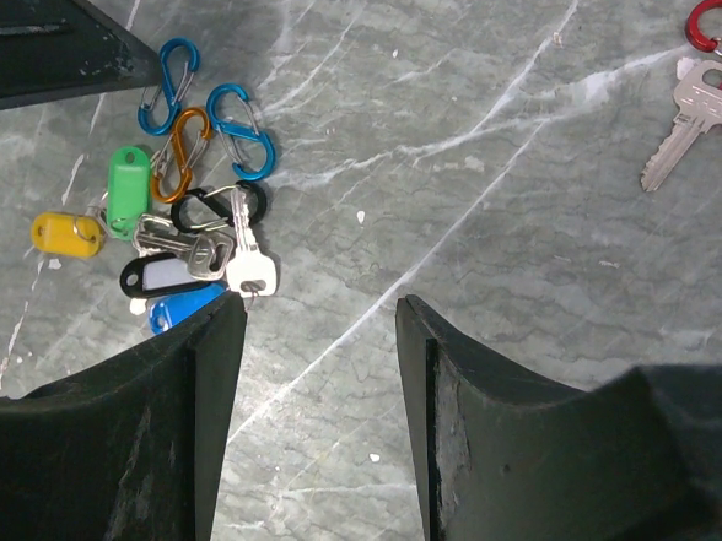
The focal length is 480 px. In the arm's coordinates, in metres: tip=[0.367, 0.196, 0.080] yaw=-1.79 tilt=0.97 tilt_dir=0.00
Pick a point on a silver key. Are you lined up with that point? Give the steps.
Silver key: pixel (699, 99)
Spot straight below the gripper: (379, 288)
Offset right in the picture ~ 0.125 m
Offset up in the picture ~ 0.074 m
Picture right, in the arm's axes = (cos(yaw), sin(yaw)) = (cos(-1.79), sin(-1.79)) = (-0.217, -0.976)
Picture up, in the arm's axes = (-sin(yaw), cos(yaw)) = (0.976, -0.217)
Move = offset right * picture right + offset up * picture up = 0.125 * (-0.217, -0.976) + 0.074 * (0.976, -0.217) = (0.045, -0.138) m
Goal = tip + move = (0.367, 0.196) + (0.045, -0.138) = (0.412, 0.058) m
Length of the move = sqrt(0.045**2 + (-0.138)**2) = 0.145 m
Lined up (within 0.02 m)? 0.145 >= 0.02, so no
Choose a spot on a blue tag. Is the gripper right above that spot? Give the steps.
Blue tag: pixel (170, 310)
Spot straight below the gripper: (379, 288)
Offset right in the picture ~ -0.105 m
Offset up in the picture ~ -0.012 m
Picture right, in the arm's axes = (cos(yaw), sin(yaw)) = (cos(-1.79), sin(-1.79)) = (-0.217, -0.976)
Picture up, in the arm's axes = (-sin(yaw), cos(yaw)) = (0.976, -0.217)
Move = offset right * picture right + offset up * picture up = -0.105 * (-0.217, -0.976) + (-0.012) * (0.976, -0.217) = (0.011, 0.105) m
Goal = tip + move = (0.367, 0.196) + (0.011, 0.105) = (0.378, 0.301) m
Length of the move = sqrt(0.011**2 + 0.105**2) = 0.106 m
Lined up (within 0.02 m)? 0.106 >= 0.02, so no
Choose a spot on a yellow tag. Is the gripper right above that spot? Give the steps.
Yellow tag: pixel (68, 234)
Spot straight below the gripper: (379, 288)
Offset right in the picture ~ -0.172 m
Offset up in the picture ~ 0.027 m
Picture right, in the arm's axes = (cos(yaw), sin(yaw)) = (cos(-1.79), sin(-1.79)) = (-0.217, -0.976)
Picture up, in the arm's axes = (-sin(yaw), cos(yaw)) = (0.976, -0.217)
Move = offset right * picture right + offset up * picture up = -0.172 * (-0.217, -0.976) + 0.027 * (0.976, -0.217) = (0.064, 0.162) m
Goal = tip + move = (0.367, 0.196) + (0.064, 0.162) = (0.431, 0.358) m
Length of the move = sqrt(0.064**2 + 0.162**2) = 0.174 m
Lined up (within 0.02 m)? 0.174 >= 0.02, so no
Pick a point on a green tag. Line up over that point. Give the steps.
Green tag: pixel (130, 167)
Spot straight below the gripper: (379, 288)
Offset right in the picture ~ -0.129 m
Offset up in the picture ~ 0.061 m
Picture right, in the arm's axes = (cos(yaw), sin(yaw)) = (cos(-1.79), sin(-1.79)) = (-0.217, -0.976)
Picture up, in the arm's axes = (-sin(yaw), cos(yaw)) = (0.976, -0.217)
Move = offset right * picture right + offset up * picture up = -0.129 * (-0.217, -0.976) + 0.061 * (0.976, -0.217) = (0.088, 0.113) m
Goal = tip + move = (0.367, 0.196) + (0.088, 0.113) = (0.455, 0.309) m
Length of the move = sqrt(0.088**2 + 0.113**2) = 0.143 m
Lined up before the move (within 0.02 m)? 0.143 >= 0.02, so no
